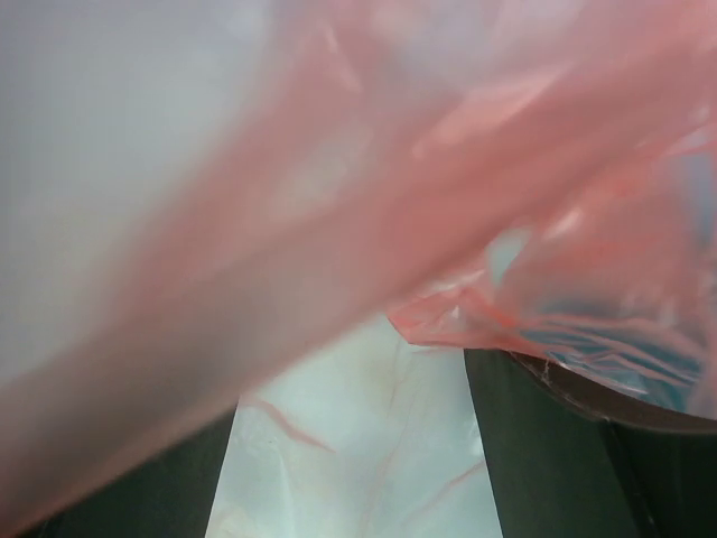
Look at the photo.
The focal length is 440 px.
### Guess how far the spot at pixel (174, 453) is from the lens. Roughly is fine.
9 centimetres, roughly.

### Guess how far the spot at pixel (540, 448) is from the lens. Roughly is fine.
9 centimetres, roughly.

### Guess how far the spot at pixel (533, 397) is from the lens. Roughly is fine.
9 centimetres, roughly.

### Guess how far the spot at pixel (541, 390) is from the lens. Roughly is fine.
9 centimetres, roughly.

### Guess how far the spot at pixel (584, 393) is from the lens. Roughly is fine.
9 centimetres, roughly.

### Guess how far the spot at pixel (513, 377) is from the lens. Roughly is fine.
10 centimetres, roughly.

